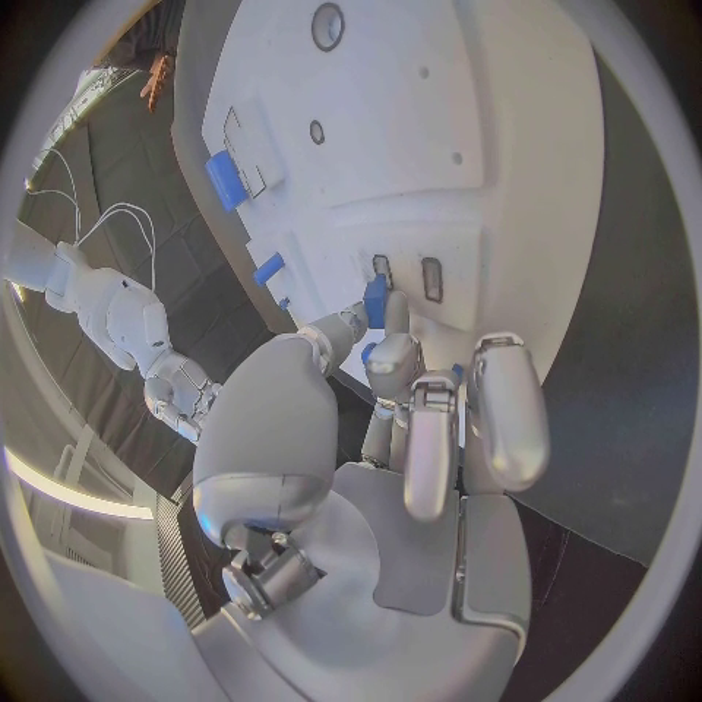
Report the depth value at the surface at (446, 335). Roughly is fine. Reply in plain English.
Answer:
In this image, the depth of the surface at (446, 335) is roughly 13 cm.
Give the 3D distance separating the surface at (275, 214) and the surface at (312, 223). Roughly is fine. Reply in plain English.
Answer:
The surface at (275, 214) and the surface at (312, 223) sit about 7 cm from each other.
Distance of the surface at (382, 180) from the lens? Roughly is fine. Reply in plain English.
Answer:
The surface at (382, 180) lies at roughly 9 cm from the camera.
